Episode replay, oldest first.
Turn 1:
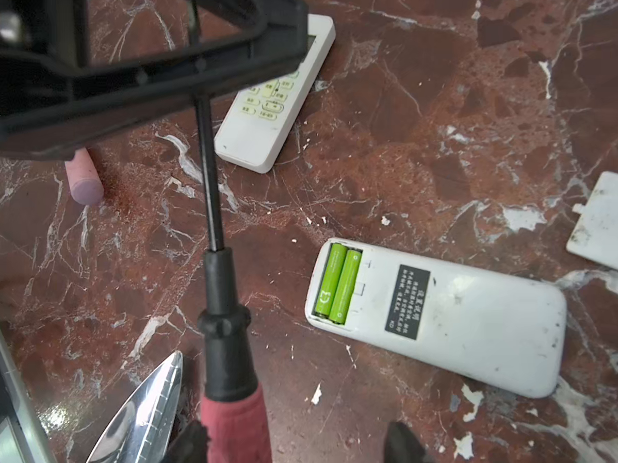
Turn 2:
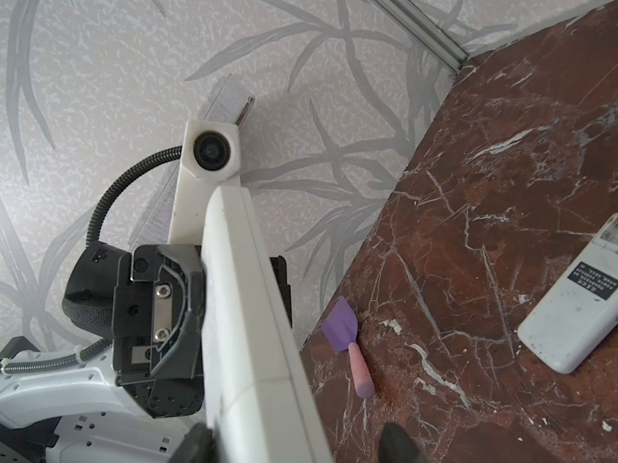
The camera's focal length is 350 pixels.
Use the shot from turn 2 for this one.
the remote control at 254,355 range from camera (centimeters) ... 8.0
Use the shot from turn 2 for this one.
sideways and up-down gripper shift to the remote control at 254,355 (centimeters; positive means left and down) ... (0.7, -2.9)
